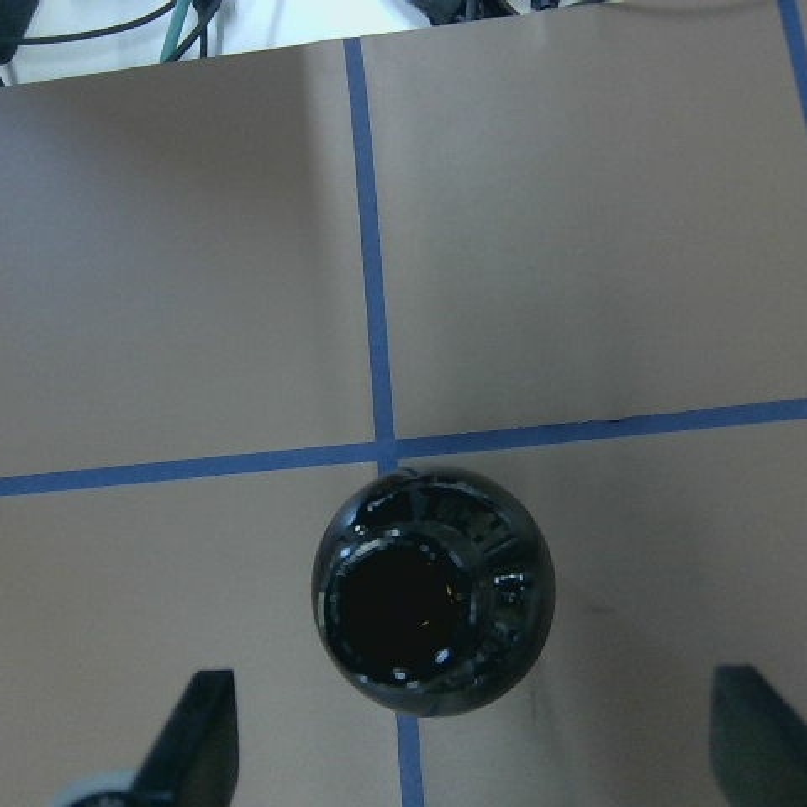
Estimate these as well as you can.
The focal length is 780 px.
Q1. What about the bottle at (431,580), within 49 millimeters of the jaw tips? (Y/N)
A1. Y.

